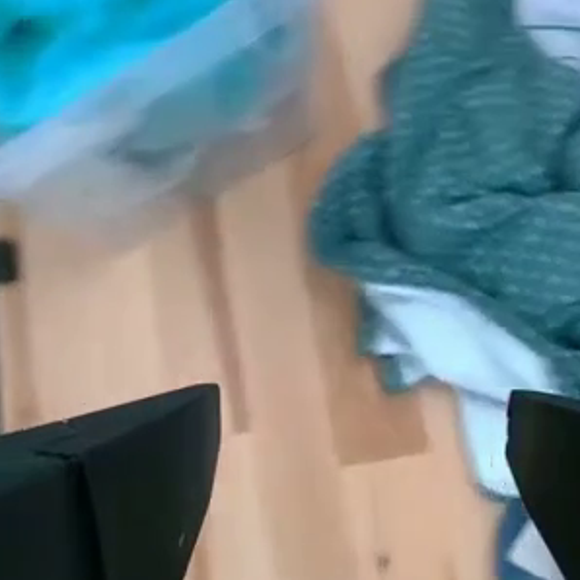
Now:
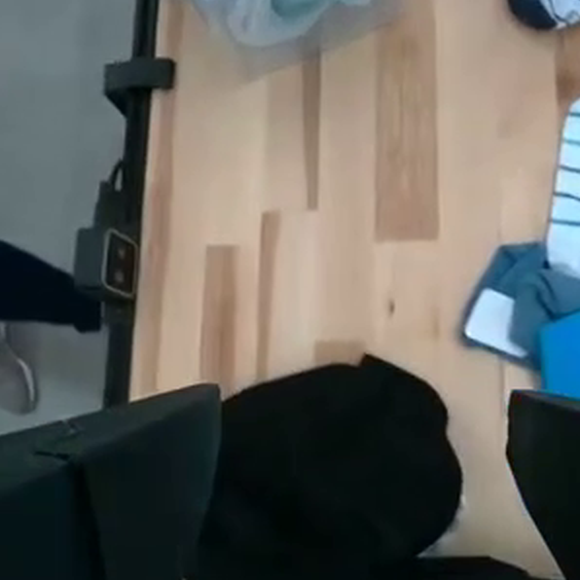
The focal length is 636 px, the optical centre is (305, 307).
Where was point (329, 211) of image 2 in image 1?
[267, 431]
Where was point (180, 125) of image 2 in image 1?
[36, 324]
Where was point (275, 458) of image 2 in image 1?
out of view
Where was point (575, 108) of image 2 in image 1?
out of view
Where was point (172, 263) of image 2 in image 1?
hidden
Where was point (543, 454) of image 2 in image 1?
on the gripper
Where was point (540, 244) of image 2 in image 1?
hidden
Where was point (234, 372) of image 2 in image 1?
out of view
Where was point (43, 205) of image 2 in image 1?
out of view
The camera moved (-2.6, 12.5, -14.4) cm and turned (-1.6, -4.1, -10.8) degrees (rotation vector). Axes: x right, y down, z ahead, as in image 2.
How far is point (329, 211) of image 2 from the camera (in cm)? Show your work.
Match in image 1: (267, 431)
Lens distortion: small
With the camera's turn undone = (267, 431) rotated by (1.6, 4.1, 10.8) degrees = (292, 407)
Shift in y = 407 - 211 = 196 px
Pixels from centre = 407 - 307 = 100 px
Depth = (focal length · move down - pixels from centre · move ahead) / shift = (636 · 12.5 - 100 · (-14.4)) / 196 = (7950 - (-1440)) / 196 = 9390 / 196 = 47.9 cm
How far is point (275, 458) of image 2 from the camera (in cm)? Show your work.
Match in image 1: out of view, so can't triangulate
Estimated depth ≈ 41.6 cm
